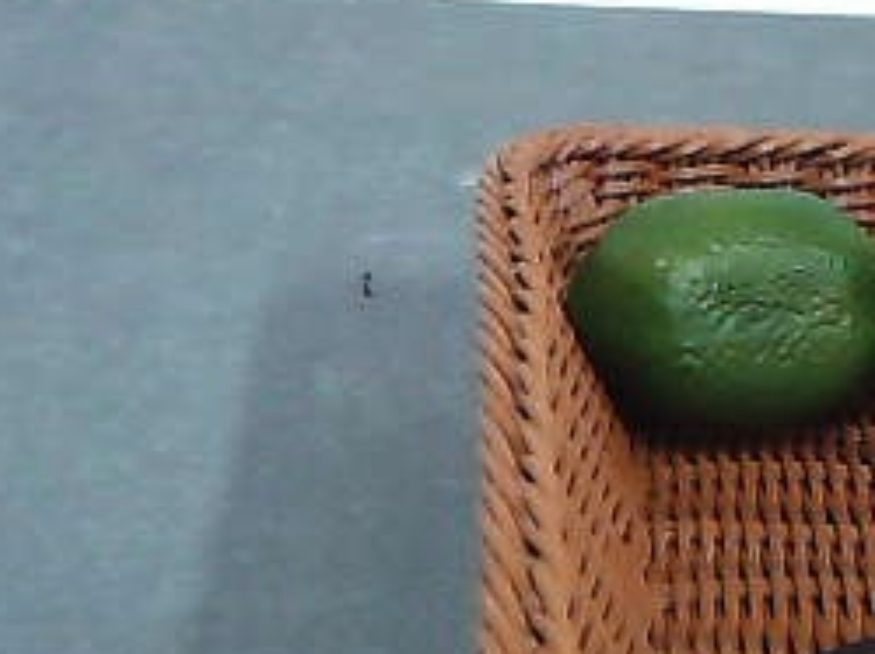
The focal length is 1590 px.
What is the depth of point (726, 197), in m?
0.370
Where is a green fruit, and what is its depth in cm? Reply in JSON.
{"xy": [729, 309], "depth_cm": 35.3}
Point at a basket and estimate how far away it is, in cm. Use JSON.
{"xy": [659, 571], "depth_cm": 33.6}
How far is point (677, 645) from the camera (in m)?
0.316
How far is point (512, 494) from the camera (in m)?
0.265
